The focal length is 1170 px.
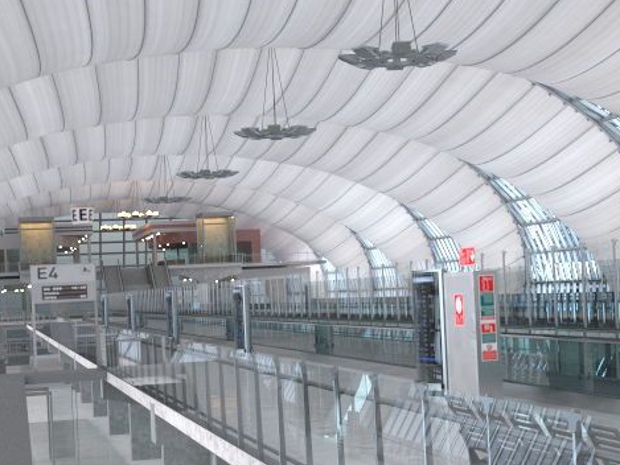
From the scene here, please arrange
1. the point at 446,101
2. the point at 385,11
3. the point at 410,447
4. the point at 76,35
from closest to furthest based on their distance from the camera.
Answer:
the point at 410,447
the point at 76,35
the point at 385,11
the point at 446,101

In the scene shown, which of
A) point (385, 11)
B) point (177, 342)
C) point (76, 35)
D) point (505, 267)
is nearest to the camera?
point (177, 342)

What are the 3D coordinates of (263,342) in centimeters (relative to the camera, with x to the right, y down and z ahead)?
(-129, 310, 3286)

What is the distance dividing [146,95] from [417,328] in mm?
46375

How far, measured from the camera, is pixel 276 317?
36.5 metres

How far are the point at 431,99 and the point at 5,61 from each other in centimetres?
2789

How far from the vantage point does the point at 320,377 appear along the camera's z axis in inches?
365

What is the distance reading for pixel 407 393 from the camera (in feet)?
23.9

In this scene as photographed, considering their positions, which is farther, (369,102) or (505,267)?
(369,102)

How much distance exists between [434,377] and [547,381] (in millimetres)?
1668

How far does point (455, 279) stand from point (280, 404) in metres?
5.49

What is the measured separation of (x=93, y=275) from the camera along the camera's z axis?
29.2m

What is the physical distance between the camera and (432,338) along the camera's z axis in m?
16.6

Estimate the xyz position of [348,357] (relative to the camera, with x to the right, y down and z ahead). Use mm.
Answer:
(822, 2668, 24922)

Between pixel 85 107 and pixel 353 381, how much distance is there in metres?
54.5

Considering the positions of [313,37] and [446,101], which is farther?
[446,101]

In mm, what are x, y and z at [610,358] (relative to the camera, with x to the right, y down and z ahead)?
(3671, 1543, 14162)

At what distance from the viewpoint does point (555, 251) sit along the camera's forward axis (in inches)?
739

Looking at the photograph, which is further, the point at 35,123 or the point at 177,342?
the point at 35,123

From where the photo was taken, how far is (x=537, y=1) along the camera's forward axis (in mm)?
45339

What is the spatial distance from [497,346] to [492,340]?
113mm

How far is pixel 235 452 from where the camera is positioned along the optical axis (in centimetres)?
1283

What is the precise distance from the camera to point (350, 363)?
2439 centimetres
